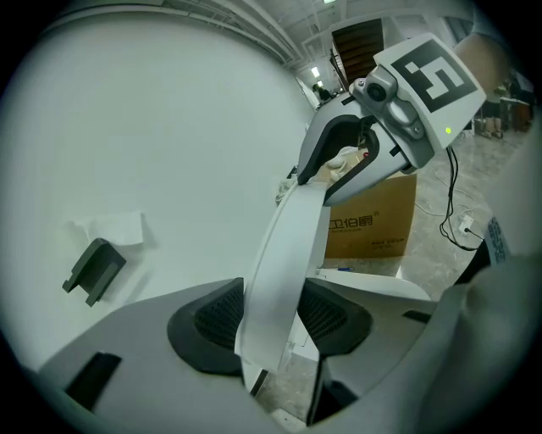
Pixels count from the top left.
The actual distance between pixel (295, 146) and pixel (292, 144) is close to 57 millimetres.
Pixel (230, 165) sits 613 millimetres from the camera.
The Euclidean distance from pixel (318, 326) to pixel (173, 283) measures 494 millimetres.
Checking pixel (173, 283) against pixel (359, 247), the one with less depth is pixel (173, 283).
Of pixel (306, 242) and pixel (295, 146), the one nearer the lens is pixel (306, 242).
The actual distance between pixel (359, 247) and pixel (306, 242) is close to 946 millimetres.
